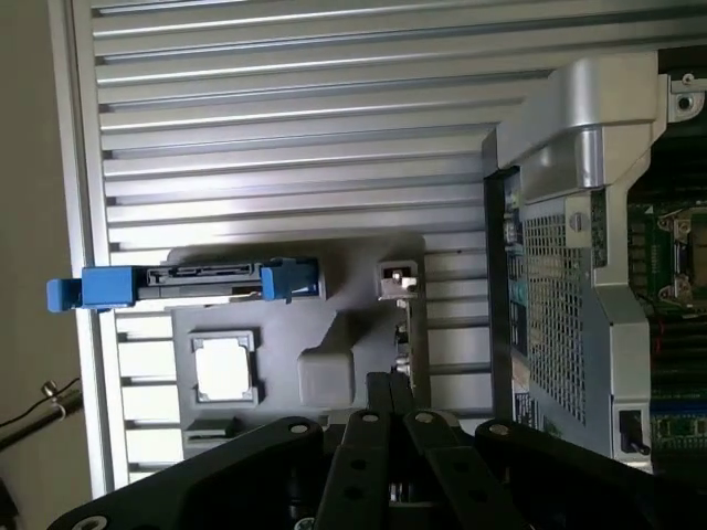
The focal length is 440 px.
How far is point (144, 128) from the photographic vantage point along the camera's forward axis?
37.1cm

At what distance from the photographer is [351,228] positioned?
1.195ft

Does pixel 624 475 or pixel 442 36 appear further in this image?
pixel 442 36

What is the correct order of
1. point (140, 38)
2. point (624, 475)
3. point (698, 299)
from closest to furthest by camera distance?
point (624, 475) → point (698, 299) → point (140, 38)

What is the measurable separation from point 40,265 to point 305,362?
1358 mm

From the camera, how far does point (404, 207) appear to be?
360 millimetres

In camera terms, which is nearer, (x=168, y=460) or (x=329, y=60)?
(x=329, y=60)

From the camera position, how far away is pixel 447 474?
8.2 cm

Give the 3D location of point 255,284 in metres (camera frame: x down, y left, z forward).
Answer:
(0.007, 0.048, 0.213)

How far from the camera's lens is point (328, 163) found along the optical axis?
36.3cm

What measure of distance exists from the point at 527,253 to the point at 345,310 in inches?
5.85

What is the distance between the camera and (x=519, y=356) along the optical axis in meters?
0.323

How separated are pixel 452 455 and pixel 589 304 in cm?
15.4

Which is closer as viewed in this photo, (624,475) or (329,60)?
(624,475)

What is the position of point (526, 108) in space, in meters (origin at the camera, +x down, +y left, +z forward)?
(-0.090, -0.097, 0.241)

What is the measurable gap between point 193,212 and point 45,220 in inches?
45.44

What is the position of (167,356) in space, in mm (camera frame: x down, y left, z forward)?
(76, 163, 380)

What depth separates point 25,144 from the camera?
123.8cm

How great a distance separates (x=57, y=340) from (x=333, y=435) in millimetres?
1443

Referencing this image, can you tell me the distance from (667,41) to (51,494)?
1.717 m

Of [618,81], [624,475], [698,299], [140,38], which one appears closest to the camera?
[624,475]

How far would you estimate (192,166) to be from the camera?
0.370 meters

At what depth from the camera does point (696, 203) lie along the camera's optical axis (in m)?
0.328
